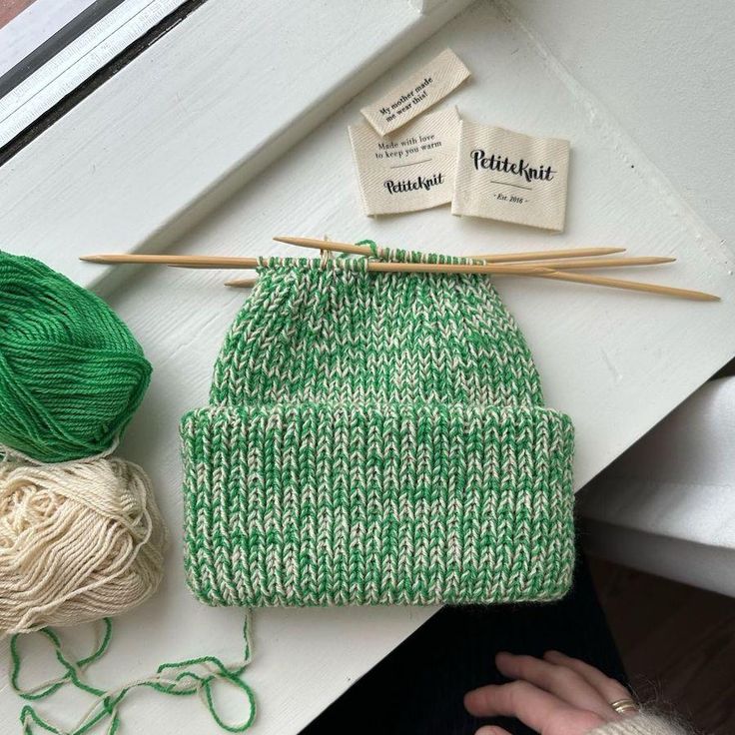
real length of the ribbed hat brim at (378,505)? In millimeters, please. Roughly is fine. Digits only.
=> 166
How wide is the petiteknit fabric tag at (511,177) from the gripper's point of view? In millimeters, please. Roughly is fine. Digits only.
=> 53
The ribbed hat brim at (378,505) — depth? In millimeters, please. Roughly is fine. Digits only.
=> 464
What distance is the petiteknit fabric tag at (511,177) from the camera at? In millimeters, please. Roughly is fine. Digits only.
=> 494
